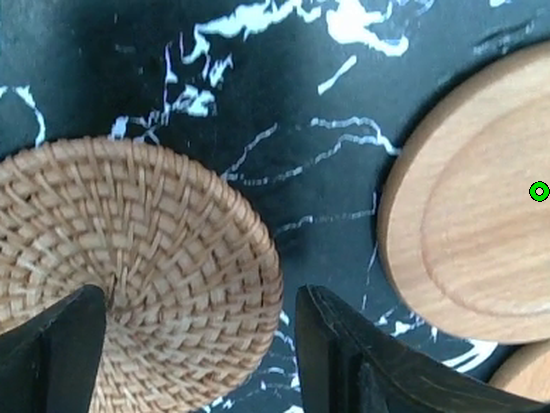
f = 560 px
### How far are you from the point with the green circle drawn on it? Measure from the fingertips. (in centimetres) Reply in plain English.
The separation between the fingertips and the point with the green circle drawn on it measures 9.3 centimetres.

